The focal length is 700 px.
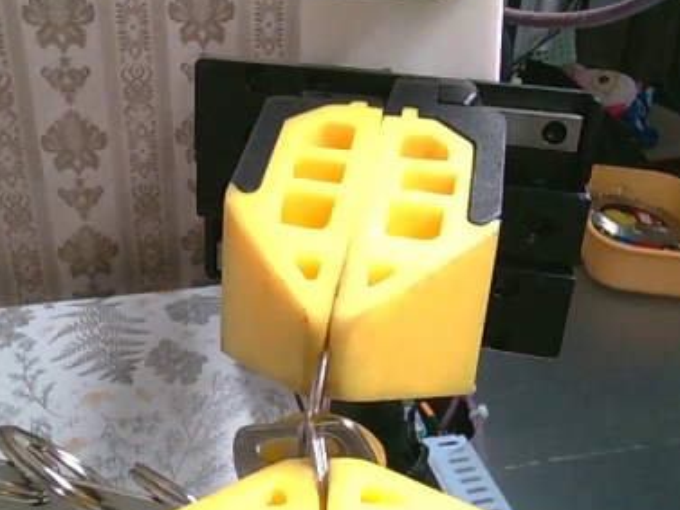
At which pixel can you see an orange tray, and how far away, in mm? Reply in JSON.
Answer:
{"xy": [655, 231], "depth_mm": 913}

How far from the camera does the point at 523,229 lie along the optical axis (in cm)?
17.7

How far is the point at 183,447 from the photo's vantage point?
582 mm

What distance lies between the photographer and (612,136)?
123.9 centimetres

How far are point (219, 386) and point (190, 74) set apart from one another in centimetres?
33.0

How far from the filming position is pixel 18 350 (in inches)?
26.63

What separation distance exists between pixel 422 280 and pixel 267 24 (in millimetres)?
680

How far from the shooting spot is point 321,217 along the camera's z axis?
128mm

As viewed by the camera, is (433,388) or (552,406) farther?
(552,406)

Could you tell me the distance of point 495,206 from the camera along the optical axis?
0.126 metres

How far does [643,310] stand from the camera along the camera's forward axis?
2.627ft

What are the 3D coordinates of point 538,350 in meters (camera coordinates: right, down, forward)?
(0.051, 0.024, 0.182)

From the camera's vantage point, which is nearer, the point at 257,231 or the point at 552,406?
the point at 257,231

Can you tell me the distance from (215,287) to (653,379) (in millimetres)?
467

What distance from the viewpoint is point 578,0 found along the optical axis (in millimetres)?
830

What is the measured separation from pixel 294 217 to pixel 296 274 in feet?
0.064

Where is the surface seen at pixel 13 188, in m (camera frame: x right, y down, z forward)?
(-0.354, -0.072, 0.742)

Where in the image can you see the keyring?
[314,406]

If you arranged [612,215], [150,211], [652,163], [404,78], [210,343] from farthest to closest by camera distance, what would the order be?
1. [652,163]
2. [612,215]
3. [150,211]
4. [210,343]
5. [404,78]
